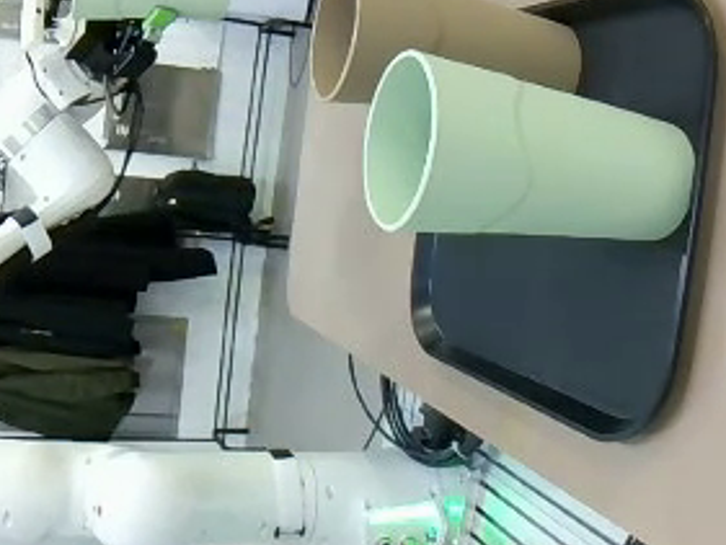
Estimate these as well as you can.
In standard image coordinates, where y grows downward, which of the mint green cup at (474, 151) or the brown cup at (375, 11) has the smaller y value?
Answer:
The brown cup.
Should someone behind the camera, looking the same way, grab the mint green cup at (474, 151) with their right or left hand if they want to reach across their body?
Answer:
Left.
To put the black tray at (559, 321) at the image centre by sliding the object itself, should it move right or left?
Answer:
Left.
